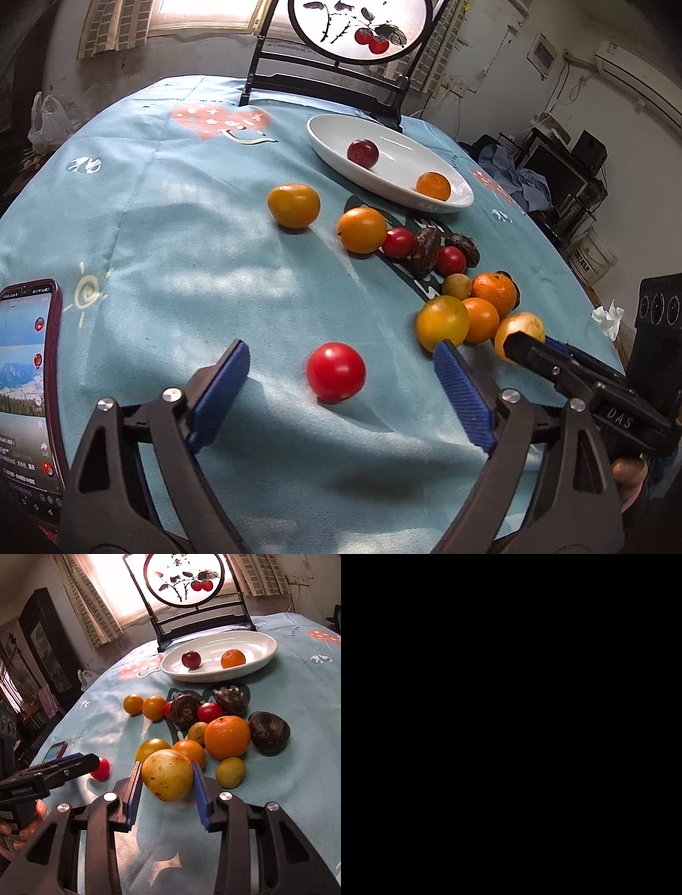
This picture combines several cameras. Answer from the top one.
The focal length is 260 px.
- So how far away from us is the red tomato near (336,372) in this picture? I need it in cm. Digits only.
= 11.5
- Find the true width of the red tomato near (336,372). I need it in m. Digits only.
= 0.029
